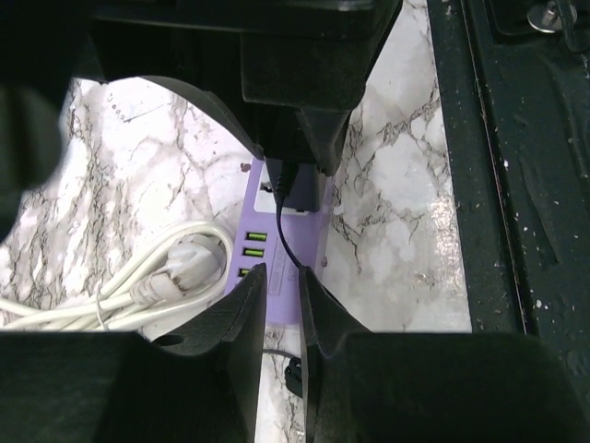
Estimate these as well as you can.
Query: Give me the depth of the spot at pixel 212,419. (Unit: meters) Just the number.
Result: 0.062
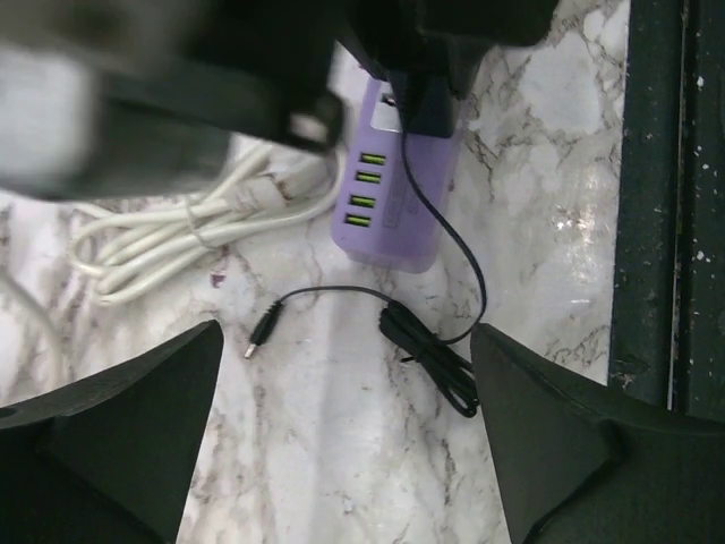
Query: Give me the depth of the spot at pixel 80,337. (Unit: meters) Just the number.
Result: 0.271
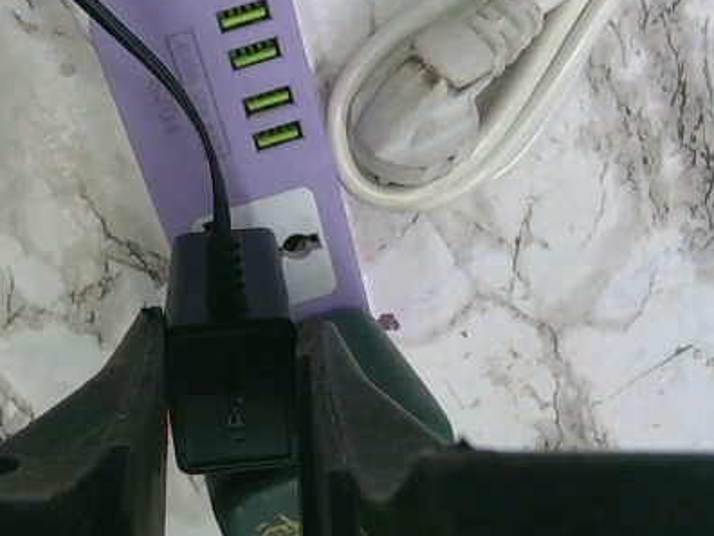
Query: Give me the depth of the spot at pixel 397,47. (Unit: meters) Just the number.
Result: 0.188
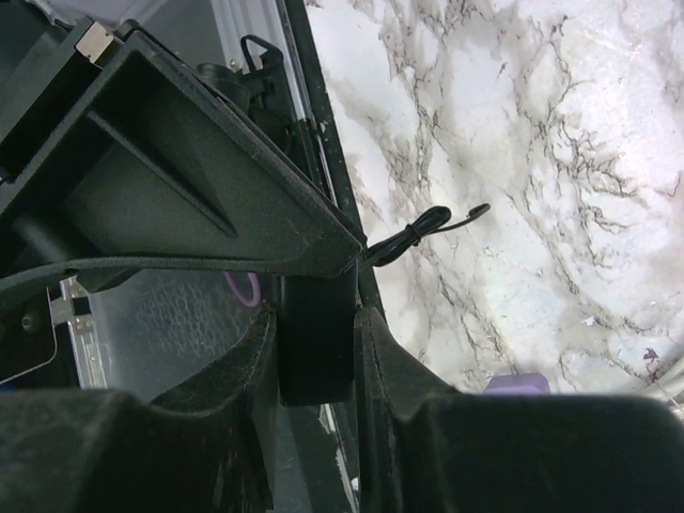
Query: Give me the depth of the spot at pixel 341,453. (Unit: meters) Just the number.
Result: 0.460
